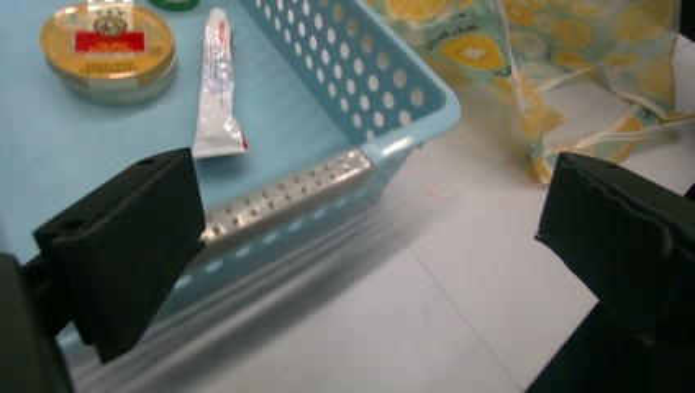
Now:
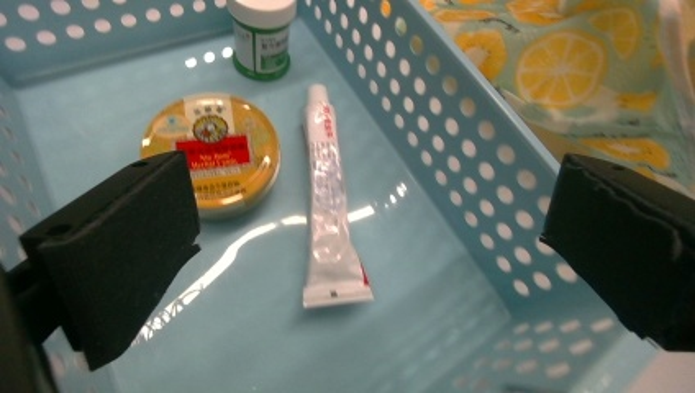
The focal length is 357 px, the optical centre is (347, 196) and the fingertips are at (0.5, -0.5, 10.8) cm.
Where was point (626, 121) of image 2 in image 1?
[458, 16]
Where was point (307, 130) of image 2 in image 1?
[203, 37]
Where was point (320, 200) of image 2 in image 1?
[209, 85]
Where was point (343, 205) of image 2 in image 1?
[229, 89]
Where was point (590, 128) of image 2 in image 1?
[437, 29]
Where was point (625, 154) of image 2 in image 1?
[478, 61]
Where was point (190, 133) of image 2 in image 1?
[91, 27]
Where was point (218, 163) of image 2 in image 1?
[114, 49]
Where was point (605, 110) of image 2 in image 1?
[446, 13]
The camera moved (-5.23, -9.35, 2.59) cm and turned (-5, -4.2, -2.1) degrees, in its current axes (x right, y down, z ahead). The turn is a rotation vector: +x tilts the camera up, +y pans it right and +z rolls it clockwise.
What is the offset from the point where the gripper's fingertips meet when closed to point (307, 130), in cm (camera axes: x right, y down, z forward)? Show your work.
Same point in image 1: (203, 37)
Lens distortion: small
With the camera's turn undone = (203, 37) rotated by (5, 4.2, 2.1) degrees = (234, -2)
Parallax in y = -2 - 130 = -132 px
Pixels from centre = -2 - 196 = -198 px
Depth = (focal length * move down - pixels from centre * move ahead) / parallax = (357 * (-9.35) - (-198) * 2.59) / (-132) = (-3337.95 - (-512.82)) / (-132) = -2825.13 / (-132) = 21.4 cm
Right of the camera = (x - centre x) * depth / focal length = (307 - 347) * 21.4 / 357 = -2.4 cm
Down from the camera = (y - centre y) * depth / focal length = (130 - 196) * 21.4 / 357 = -4.0 cm
Offset = (right, down, depth) - fingertips = (-2.4, -4.0, 21.4) - (0.5, -0.5, 10.8) = (-2.9, -3.5, 10.6) cm
Would closing now pinch that exact spot? no
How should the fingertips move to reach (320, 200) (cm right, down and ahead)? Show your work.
Same point in image 1: (209, 85)
Lens distortion: small
With the camera's turn undone = (209, 85) rotated by (5, 4.2, 2.1) degrees = (239, 48)
Parallax in y = 48 - 200 = -152 px
Pixels from centre = 48 - 196 = -148 px
Depth = (focal length * move down - pixels from centre * move ahead) / parallax = (357 * (-9.35) - (-148) * 2.59) / (-152) = (-3337.95 - (-383.32)) / (-152) = -2954.63 / (-152) = 19.4 cm
Right of the camera = (x - centre x) * depth / focal length = (320 - 347) * 19.4 / 357 = -1.5 cm
Down from the camera = (y - centre y) * depth / focal length = (200 - 196) * 19.4 / 357 = 0.2 cm
Offset = (right, down, depth) - fingertips = (-1.5, 0.2, 19.4) - (0.5, -0.5, 10.8) = (-2.0, 0.7, 8.6) cm
Would closing now pinch that exact spot? no
